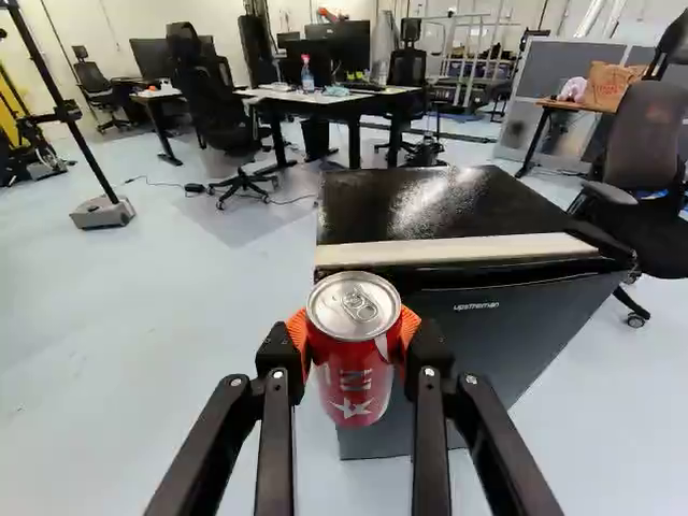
**Work out how far the spot at pixel (225, 315) is from the camera's viewpoint. Report lengths in m. Format: JSON**
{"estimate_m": 1.32}

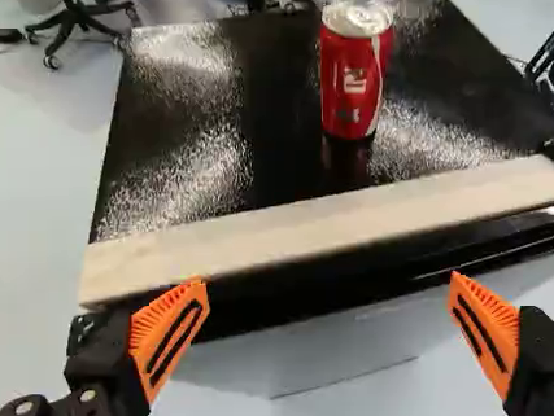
**Work out how far the spot at pixel (540, 144) is from the camera's viewpoint. Report lengths in m. Format: JSON**
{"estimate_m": 0.27}

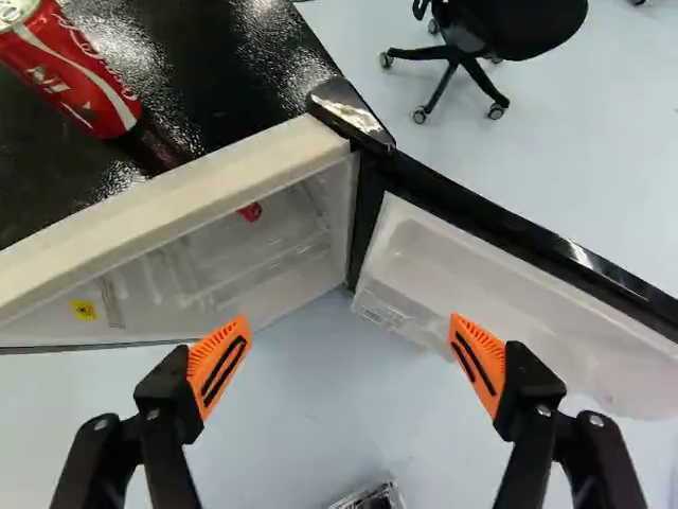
**Work out how far the spot at pixel (376, 461) is from the camera's viewpoint. Report lengths in m. Format: JSON**
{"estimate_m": 0.86}

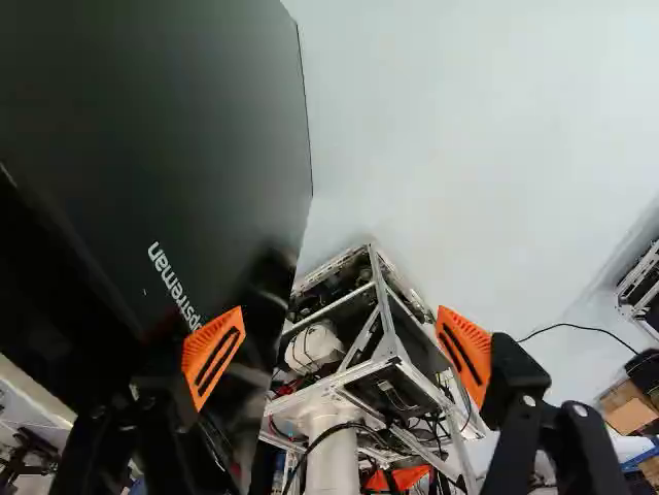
**Work out how far the spot at pixel (586, 182) is from the camera's viewpoint. Report lengths in m. Format: JSON**
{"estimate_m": 0.86}

